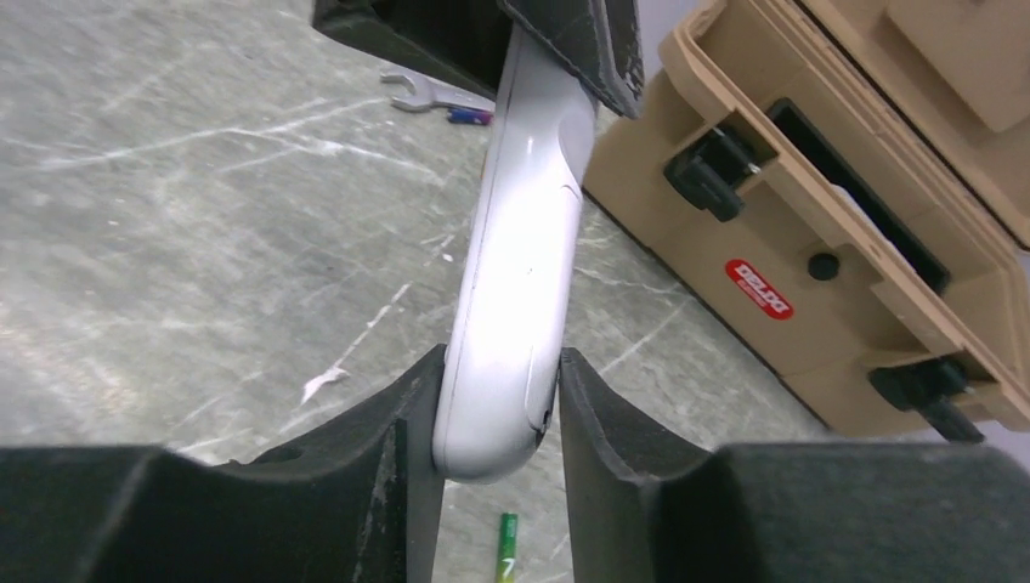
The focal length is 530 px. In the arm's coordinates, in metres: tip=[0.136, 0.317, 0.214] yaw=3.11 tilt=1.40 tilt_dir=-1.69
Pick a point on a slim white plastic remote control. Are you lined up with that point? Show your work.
Slim white plastic remote control: at (494, 406)
Going straight down, the gripper lands at: (504, 355)
Gap right in the image ≈ -0.014 m
Gap up in the image ≈ -0.023 m
Image right, in the arm's axes = (cos(yaw), sin(yaw)) = (cos(3.11), sin(3.11)) = (-1.000, 0.032)
Image up, in the arm's axes = (-sin(yaw), cos(yaw)) = (-0.032, -1.000)
Move = gap right × image right + gap up × image up = -0.014 × (-1.000, 0.032) + (-0.023) × (-0.032, -1.000) = (0.015, 0.023) m
Target = tip + move = (0.136, 0.317) + (0.015, 0.023) = (0.151, 0.340) m
Length of the move = √(0.015² + 0.023²) = 0.027 m
Lined up (within 0.02 m)? 0.027 ≥ 0.02, so no
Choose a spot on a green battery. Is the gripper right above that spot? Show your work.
Green battery: at (509, 519)
Going straight down, the gripper lands at: (504, 355)
Gap right in the image ≈ 0.102 m
Gap up in the image ≈ -0.022 m
Image right, in the arm's axes = (cos(yaw), sin(yaw)) = (cos(3.11), sin(3.11)) = (-1.000, 0.032)
Image up, in the arm's axes = (-sin(yaw), cos(yaw)) = (-0.032, -1.000)
Move = gap right × image right + gap up × image up = 0.102 × (-1.000, 0.032) + (-0.022) × (-0.032, -1.000) = (-0.101, 0.025) m
Target = tip + move = (0.136, 0.317) + (-0.101, 0.025) = (0.035, 0.342) m
Length of the move = √((-0.101)² + 0.025²) = 0.104 m
Lined up (within 0.02 m)? 0.104 ≥ 0.02, so no
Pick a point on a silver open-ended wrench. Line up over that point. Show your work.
Silver open-ended wrench: at (430, 94)
Going straight down, the gripper lands at: (504, 355)
Gap right in the image ≈ 0.014 m, after correcting for the viewing angle (in raw pixels, the point is left of the landing spot)
Gap up in the image ≈ 0.321 m
Image right, in the arm's axes = (cos(yaw), sin(yaw)) = (cos(3.11), sin(3.11)) = (-1.000, 0.032)
Image up, in the arm's axes = (-sin(yaw), cos(yaw)) = (-0.032, -1.000)
Move = gap right × image right + gap up × image up = 0.014 × (-1.000, 0.032) + 0.321 × (-0.032, -1.000) = (-0.024, -0.321) m
Target = tip + move = (0.136, 0.317) + (-0.024, -0.321) = (0.112, -0.004) m
Length of the move = √((-0.024)² + (-0.321)²) = 0.322 m
Lined up already (within 0.02 m)? 0.322 ≥ 0.02, so no
